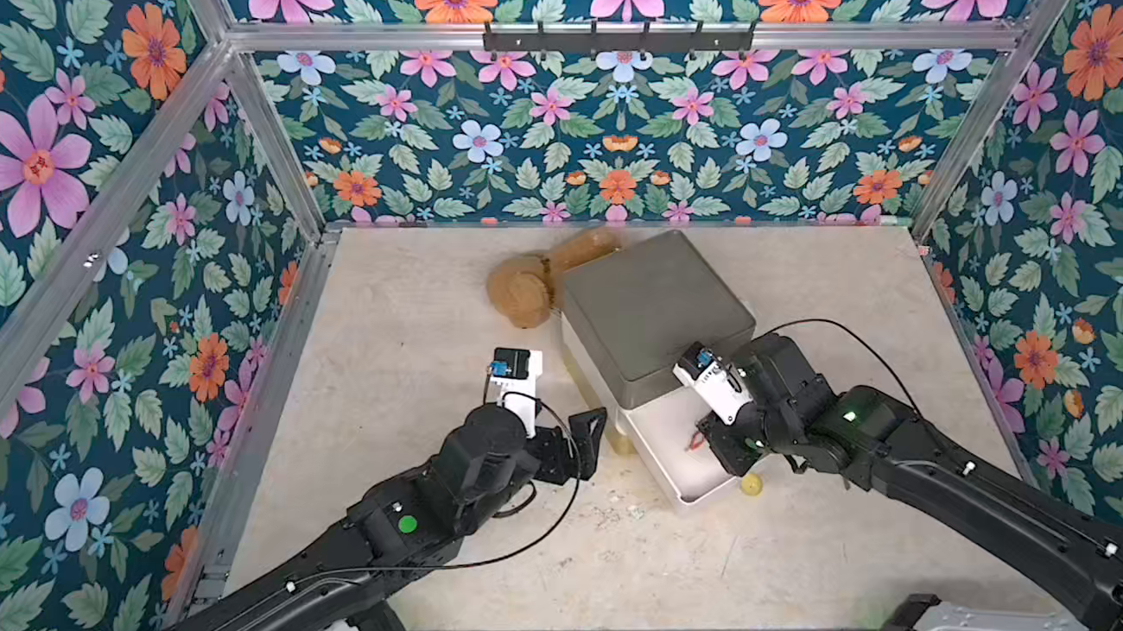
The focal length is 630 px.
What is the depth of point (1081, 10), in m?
0.867
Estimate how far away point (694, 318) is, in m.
0.825
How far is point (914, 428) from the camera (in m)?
0.548
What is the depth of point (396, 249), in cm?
119.5
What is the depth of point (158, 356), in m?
0.844
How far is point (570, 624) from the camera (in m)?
0.793
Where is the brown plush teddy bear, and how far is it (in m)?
(527, 287), 0.993 m
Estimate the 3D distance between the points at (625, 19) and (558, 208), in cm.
40.1
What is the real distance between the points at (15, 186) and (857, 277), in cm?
118.6
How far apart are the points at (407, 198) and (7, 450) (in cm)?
71.6
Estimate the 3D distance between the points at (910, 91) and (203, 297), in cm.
116.6
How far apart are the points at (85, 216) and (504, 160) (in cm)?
62.8
